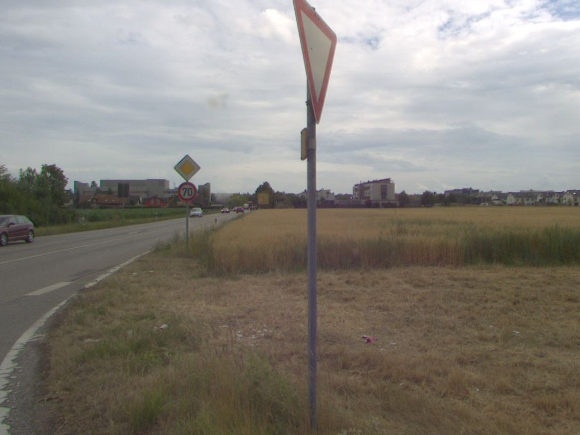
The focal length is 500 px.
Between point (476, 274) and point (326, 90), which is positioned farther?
point (476, 274)

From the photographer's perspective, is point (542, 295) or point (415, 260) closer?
point (542, 295)

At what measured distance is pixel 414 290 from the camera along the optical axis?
9.56m

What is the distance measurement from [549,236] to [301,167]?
46.8ft

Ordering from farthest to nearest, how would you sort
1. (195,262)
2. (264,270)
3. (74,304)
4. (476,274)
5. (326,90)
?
1. (195,262)
2. (264,270)
3. (476,274)
4. (74,304)
5. (326,90)

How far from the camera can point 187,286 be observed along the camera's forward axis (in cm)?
1004

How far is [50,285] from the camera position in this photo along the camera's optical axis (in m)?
10.5

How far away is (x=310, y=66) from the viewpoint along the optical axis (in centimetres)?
326

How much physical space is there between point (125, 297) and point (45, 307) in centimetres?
116

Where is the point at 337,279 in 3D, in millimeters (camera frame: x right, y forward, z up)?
(1029, 10748, -1266)

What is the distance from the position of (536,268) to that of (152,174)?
11.4 m

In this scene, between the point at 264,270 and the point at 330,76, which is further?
the point at 264,270

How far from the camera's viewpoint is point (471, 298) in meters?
8.53

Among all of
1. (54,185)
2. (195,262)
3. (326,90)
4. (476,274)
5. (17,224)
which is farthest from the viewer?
(54,185)

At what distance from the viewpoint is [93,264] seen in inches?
568

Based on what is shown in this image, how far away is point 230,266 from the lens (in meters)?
13.0

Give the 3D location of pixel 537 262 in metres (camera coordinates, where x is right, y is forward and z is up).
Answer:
(6.79, 13.27, -1.21)

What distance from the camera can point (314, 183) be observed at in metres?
3.38

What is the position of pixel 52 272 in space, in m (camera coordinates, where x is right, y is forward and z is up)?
(-5.65, 12.77, -1.27)

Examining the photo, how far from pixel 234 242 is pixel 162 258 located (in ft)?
7.32

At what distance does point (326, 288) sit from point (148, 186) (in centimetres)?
836

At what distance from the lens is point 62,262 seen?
15.1 meters

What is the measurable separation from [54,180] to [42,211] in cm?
956
